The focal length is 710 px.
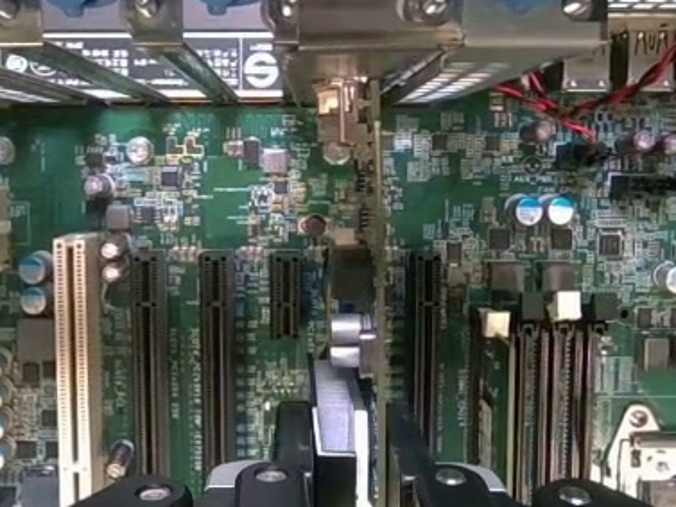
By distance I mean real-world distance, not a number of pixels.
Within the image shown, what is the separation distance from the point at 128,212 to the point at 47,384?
0.193ft

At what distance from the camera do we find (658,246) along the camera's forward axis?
21.9 cm

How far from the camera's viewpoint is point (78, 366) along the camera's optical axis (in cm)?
19.9

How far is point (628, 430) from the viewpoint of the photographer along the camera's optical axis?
0.226 meters

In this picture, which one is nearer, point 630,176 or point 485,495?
point 485,495

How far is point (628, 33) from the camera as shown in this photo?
19.4 centimetres

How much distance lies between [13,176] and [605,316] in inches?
6.93

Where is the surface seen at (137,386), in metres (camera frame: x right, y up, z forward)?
(-0.060, -0.040, 0.210)

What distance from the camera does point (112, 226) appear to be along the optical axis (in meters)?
0.206

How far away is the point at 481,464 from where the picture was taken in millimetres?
221

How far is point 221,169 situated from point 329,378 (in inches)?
3.29

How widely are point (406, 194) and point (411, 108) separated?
2.6 cm

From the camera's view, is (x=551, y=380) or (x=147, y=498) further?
(x=551, y=380)

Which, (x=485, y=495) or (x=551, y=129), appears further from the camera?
(x=551, y=129)

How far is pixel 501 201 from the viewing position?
0.215 metres

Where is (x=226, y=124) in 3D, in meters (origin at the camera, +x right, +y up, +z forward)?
(-0.033, 0.039, 0.207)

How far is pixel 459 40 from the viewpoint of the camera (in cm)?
10.1

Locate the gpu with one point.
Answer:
(339, 371)

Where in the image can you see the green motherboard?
(203, 181)
